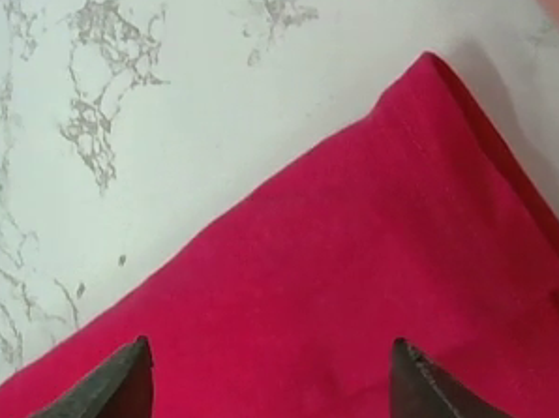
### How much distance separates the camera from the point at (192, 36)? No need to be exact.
30 cm or so.

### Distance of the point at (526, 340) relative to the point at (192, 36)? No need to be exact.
Roughly 18 cm in a straight line.

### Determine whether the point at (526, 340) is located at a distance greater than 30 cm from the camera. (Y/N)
N

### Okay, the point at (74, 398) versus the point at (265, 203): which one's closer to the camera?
The point at (74, 398) is closest.

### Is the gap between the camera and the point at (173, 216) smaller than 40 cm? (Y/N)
Y

